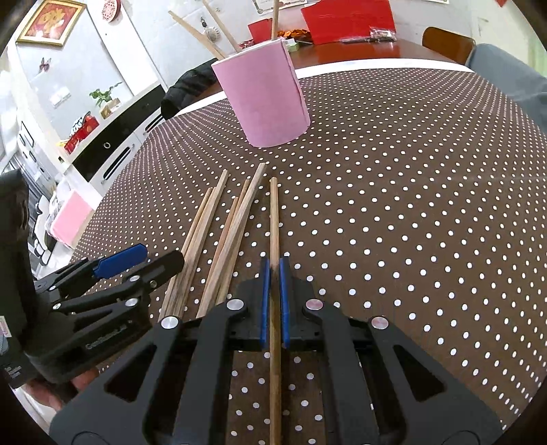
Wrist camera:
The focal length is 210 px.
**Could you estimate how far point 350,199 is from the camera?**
14.2 centimeters

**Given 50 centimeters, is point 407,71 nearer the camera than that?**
yes

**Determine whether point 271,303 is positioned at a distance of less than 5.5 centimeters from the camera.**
no

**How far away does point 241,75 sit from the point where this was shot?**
15.4 centimeters

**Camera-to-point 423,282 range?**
8.8 centimeters

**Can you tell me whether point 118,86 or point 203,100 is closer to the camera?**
point 203,100

